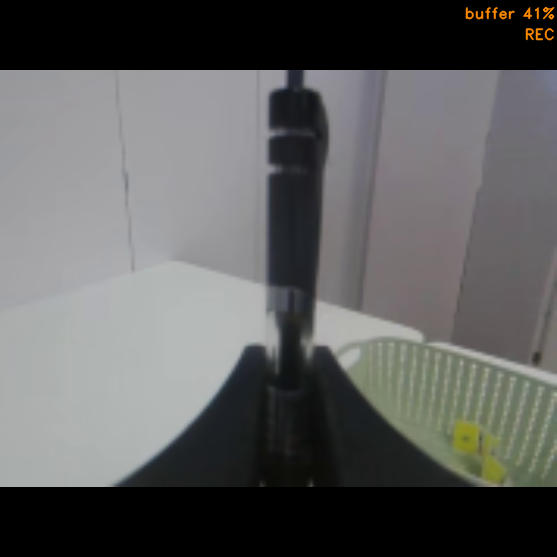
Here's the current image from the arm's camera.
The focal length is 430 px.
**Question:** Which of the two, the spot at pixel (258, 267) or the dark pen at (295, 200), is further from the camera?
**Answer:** Looking at the spot at pixel (258, 267) and the dark pen at (295, 200), the one further back is the spot at pixel (258, 267).

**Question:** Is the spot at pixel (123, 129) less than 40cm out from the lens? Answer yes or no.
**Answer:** no

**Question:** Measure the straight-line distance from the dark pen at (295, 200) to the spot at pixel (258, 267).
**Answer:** The spot at pixel (258, 267) lies at a distance from the dark pen at (295, 200) of about 114cm.

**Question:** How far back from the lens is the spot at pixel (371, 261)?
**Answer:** In this image, the depth of the spot at pixel (371, 261) is roughly 173cm.

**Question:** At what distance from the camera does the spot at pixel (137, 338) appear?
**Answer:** In this image, the depth of the spot at pixel (137, 338) is roughly 62cm.

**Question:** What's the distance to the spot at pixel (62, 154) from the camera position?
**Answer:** The spot at pixel (62, 154) lies at roughly 73cm from the camera.

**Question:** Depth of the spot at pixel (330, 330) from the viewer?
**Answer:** The z-distance from the camera to the spot at pixel (330, 330) is 66cm.

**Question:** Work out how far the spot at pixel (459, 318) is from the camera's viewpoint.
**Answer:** Measured from the camera, the spot at pixel (459, 318) is 177cm away.

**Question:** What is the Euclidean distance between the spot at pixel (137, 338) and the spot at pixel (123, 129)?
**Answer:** The distance of the spot at pixel (137, 338) from the spot at pixel (123, 129) is about 42cm.

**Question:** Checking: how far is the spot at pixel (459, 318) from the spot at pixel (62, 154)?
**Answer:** Going straight from the spot at pixel (459, 318) to the spot at pixel (62, 154) covers 157cm.

